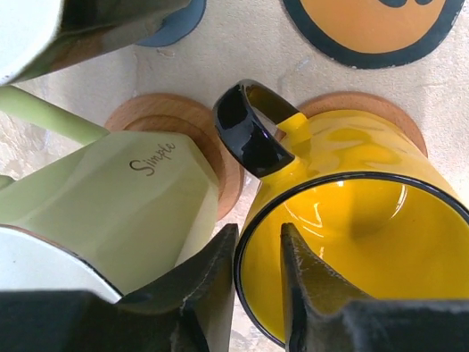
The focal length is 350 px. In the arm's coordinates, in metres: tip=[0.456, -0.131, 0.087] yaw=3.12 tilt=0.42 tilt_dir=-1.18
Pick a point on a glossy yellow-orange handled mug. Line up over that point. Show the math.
Glossy yellow-orange handled mug: pixel (344, 176)
Where the gripper would land: (259, 232)
Offset right in the image ≈ 0.032 m
Offset up in the image ≈ 0.041 m
Image right, in the arm's axes = (cos(yaw), sin(yaw)) = (cos(3.12), sin(3.12)) = (-1.000, 0.022)
Image up, in the arm's axes = (-sin(yaw), cos(yaw)) = (-0.022, -1.000)
Move = offset right × image right + offset up × image up = 0.032 × (-1.000, 0.022) + 0.041 × (-0.022, -1.000) = (-0.033, -0.040) m
Target = tip + move = (0.456, -0.131) + (-0.033, -0.040) = (0.423, -0.171) m
Distance to move = √((-0.033)² + (-0.040)²) = 0.052 m
Lined up already (within 0.02 m)? 0.052 ≥ 0.02, so no
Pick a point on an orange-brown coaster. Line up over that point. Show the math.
Orange-brown coaster: pixel (151, 113)
Where the gripper would land: (259, 232)
Offset right in the image ≈ -0.075 m
Offset up in the image ≈ 0.032 m
Image right, in the arm's axes = (cos(yaw), sin(yaw)) = (cos(3.12), sin(3.12)) = (-1.000, 0.022)
Image up, in the arm's axes = (-sin(yaw), cos(yaw)) = (-0.022, -1.000)
Move = offset right × image right + offset up × image up = -0.075 × (-1.000, 0.022) + 0.032 × (-0.022, -1.000) = (0.074, -0.034) m
Target = tip + move = (0.456, -0.131) + (0.074, -0.034) = (0.530, -0.165) m
Distance to move = √(0.074² + (-0.034)²) = 0.081 m
Lined up already (within 0.02 m)? 0.081 ≥ 0.02, so no
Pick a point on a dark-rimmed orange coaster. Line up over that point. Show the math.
Dark-rimmed orange coaster: pixel (374, 12)
Where the gripper would land: (259, 232)
Offset right in the image ≈ 0.043 m
Offset up in the image ≈ 0.085 m
Image right, in the arm's axes = (cos(yaw), sin(yaw)) = (cos(3.12), sin(3.12)) = (-1.000, 0.022)
Image up, in the arm's axes = (-sin(yaw), cos(yaw)) = (-0.022, -1.000)
Move = offset right × image right + offset up × image up = 0.043 × (-1.000, 0.022) + 0.085 × (-0.022, -1.000) = (-0.045, -0.084) m
Target = tip + move = (0.456, -0.131) + (-0.045, -0.084) = (0.411, -0.215) m
Distance to move = √((-0.045)² + (-0.084)²) = 0.095 m
Lined up already (within 0.02 m)? 0.095 ≥ 0.02, so no
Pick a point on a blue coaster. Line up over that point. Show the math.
Blue coaster: pixel (180, 23)
Where the gripper would land: (259, 232)
Offset right in the image ≈ -0.054 m
Offset up in the image ≈ 0.079 m
Image right, in the arm's axes = (cos(yaw), sin(yaw)) = (cos(3.12), sin(3.12)) = (-1.000, 0.022)
Image up, in the arm's axes = (-sin(yaw), cos(yaw)) = (-0.022, -1.000)
Move = offset right × image right + offset up × image up = -0.054 × (-1.000, 0.022) + 0.079 × (-0.022, -1.000) = (0.052, -0.080) m
Target = tip + move = (0.456, -0.131) + (0.052, -0.080) = (0.508, -0.211) m
Distance to move = √(0.052² + (-0.080)²) = 0.095 m
Lined up already (within 0.02 m)? 0.095 ≥ 0.02, so no
